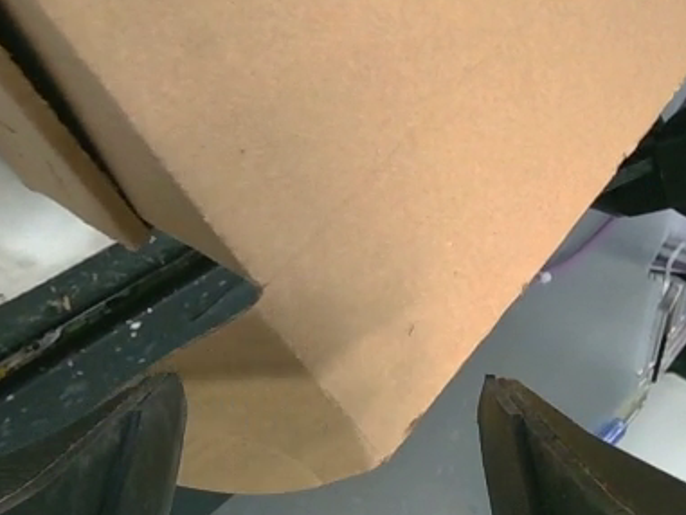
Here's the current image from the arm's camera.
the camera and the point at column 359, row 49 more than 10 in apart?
No

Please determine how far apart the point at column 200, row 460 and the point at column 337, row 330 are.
2.1 in

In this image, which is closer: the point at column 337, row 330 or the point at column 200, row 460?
The point at column 337, row 330

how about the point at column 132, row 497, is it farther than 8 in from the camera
No

